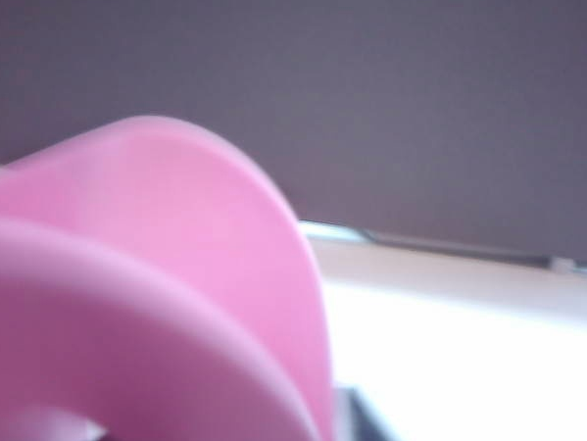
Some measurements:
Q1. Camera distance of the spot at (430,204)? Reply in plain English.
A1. The camera sees the spot at (430,204) at a depth of 20.4 inches.

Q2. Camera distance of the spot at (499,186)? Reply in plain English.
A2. The camera sees the spot at (499,186) at a depth of 19.5 inches.

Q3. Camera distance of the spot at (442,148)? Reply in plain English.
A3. The camera sees the spot at (442,148) at a depth of 19.2 inches.

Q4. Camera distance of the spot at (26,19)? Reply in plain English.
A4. The camera sees the spot at (26,19) at a depth of 19.8 inches.

